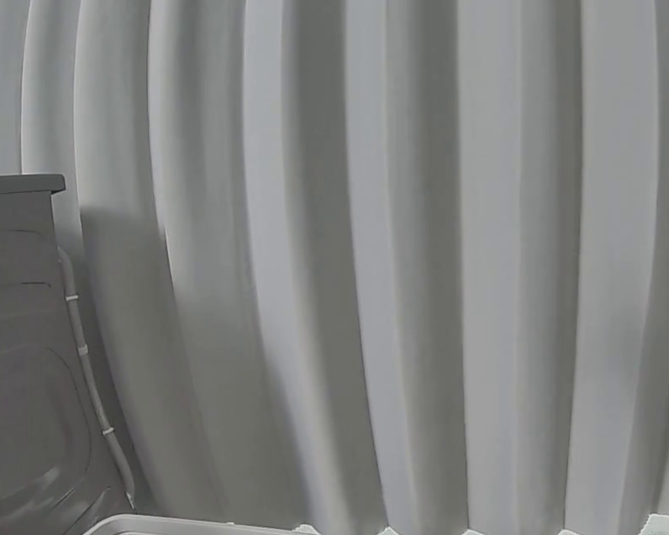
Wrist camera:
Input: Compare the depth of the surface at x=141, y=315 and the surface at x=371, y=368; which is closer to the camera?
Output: the surface at x=371, y=368
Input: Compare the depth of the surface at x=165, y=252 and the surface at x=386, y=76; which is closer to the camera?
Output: the surface at x=386, y=76
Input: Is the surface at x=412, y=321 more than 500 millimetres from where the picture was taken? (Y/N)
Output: Y
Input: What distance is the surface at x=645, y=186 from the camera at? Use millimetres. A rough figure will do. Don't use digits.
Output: five hundred sixty-nine millimetres
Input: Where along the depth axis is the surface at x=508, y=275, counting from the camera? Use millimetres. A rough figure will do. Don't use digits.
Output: six hundred seventy-two millimetres
